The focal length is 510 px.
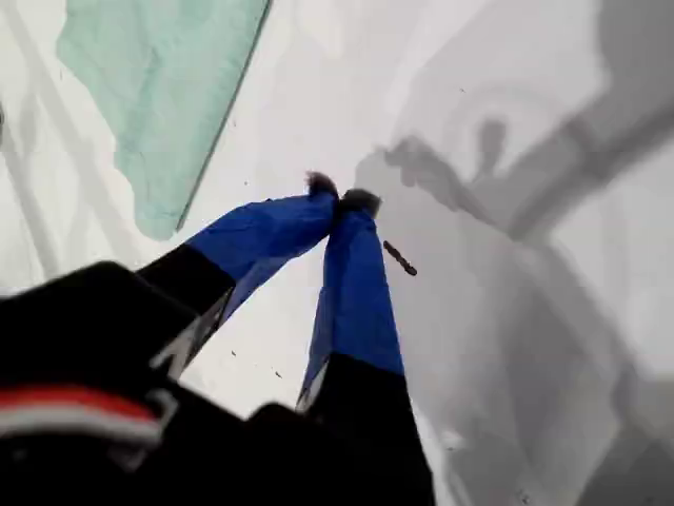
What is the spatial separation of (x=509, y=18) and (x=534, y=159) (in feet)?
0.121

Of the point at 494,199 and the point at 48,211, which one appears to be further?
the point at 48,211

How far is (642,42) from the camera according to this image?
0.117 metres

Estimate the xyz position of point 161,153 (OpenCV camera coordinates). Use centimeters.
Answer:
(-8.5, -4.9, 25.6)

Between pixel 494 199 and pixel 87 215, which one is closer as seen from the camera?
pixel 494 199

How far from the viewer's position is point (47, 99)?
368 mm

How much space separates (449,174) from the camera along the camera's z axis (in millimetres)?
157

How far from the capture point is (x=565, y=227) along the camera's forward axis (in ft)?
0.453

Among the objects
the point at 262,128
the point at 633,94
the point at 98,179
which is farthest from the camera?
the point at 98,179

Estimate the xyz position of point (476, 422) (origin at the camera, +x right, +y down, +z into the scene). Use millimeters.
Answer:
(47, 56, 173)

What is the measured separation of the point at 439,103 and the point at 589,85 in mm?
41

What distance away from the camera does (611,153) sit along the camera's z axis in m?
0.126

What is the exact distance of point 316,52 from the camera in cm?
18.1

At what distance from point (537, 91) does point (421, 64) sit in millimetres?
36

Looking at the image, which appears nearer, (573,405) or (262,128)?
(573,405)

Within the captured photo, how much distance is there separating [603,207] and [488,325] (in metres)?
0.050

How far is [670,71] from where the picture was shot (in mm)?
115

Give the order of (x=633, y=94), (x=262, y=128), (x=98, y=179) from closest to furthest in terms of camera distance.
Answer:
(x=633, y=94)
(x=262, y=128)
(x=98, y=179)

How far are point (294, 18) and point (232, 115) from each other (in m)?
0.053

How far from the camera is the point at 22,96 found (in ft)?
1.329

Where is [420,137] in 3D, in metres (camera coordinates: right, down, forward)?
(0.027, -0.036, 0.160)

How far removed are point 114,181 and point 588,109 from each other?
27.3 cm

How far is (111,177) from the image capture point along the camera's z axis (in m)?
0.320
